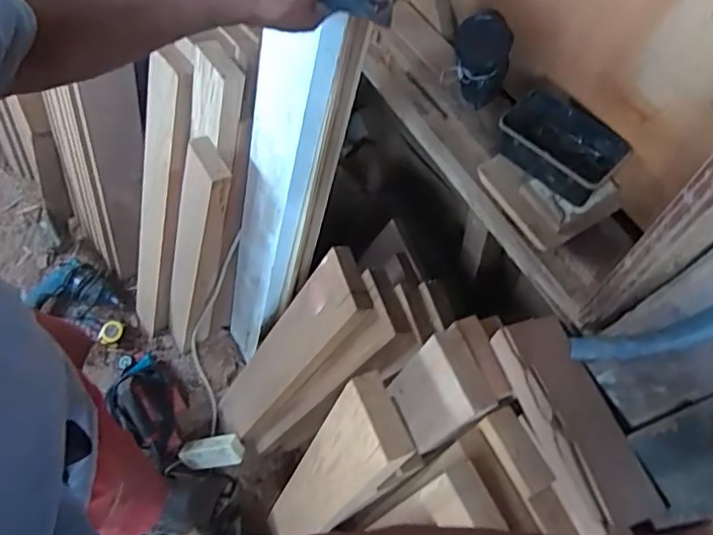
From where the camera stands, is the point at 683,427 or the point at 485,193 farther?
the point at 485,193

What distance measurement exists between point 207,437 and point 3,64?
3.273 ft

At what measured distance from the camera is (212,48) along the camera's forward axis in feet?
2.843

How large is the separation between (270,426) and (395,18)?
0.800 m

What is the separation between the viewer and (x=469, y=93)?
2.560ft

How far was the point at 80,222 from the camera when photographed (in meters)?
1.547

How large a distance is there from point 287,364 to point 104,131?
1.914ft

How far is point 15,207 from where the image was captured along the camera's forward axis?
1619 millimetres

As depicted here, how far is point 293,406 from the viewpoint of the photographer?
1.111 meters

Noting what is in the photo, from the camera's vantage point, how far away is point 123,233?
135.8cm

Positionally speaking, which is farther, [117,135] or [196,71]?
[117,135]

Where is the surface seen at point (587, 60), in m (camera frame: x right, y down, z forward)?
(0.261, -0.234, 0.643)

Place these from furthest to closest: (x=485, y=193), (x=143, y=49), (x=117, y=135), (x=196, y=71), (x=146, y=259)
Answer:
(x=146, y=259), (x=117, y=135), (x=196, y=71), (x=485, y=193), (x=143, y=49)

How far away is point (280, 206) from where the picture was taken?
3.054 feet

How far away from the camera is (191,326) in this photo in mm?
1372

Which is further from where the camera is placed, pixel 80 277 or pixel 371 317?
pixel 80 277

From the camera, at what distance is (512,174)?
0.715m

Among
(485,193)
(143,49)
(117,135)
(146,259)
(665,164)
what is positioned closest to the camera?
(143,49)

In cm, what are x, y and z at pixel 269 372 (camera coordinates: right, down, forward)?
(-17.6, 21.3, 115.4)

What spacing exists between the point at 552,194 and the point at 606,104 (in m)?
0.115

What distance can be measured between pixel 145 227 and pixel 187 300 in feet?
0.629

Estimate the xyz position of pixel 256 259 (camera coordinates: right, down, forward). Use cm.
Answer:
(-19.3, -1.5, 110.0)

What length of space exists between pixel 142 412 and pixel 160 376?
8.9 cm
